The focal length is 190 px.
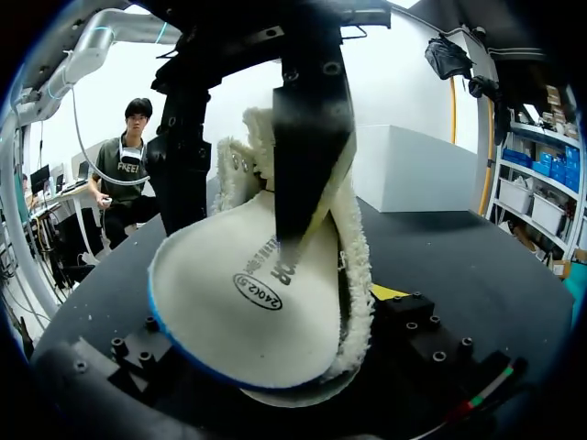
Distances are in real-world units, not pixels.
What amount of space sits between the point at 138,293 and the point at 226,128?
1547mm

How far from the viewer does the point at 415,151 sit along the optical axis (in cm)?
25.9

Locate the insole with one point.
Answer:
(248,292)

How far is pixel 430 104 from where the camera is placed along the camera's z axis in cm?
121.8

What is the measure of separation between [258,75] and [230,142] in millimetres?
1572

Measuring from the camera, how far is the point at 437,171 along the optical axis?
27.8cm

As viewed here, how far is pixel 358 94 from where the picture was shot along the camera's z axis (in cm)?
127.6

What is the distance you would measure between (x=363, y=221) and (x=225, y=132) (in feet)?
4.845

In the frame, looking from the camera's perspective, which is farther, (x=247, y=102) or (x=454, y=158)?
(x=247, y=102)

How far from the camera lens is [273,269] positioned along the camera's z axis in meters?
0.070

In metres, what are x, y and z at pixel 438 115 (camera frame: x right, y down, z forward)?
(1.370, -0.971, 1.247)

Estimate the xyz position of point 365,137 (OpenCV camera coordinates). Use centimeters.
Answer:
(13.1, -14.8, 31.6)

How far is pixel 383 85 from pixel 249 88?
1.115m

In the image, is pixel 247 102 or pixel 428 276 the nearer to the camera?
pixel 428 276

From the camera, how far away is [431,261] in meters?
0.162

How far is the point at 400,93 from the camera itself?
4.042 ft

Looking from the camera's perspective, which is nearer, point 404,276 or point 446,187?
point 404,276

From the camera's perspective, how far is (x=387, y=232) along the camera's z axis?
0.746 ft
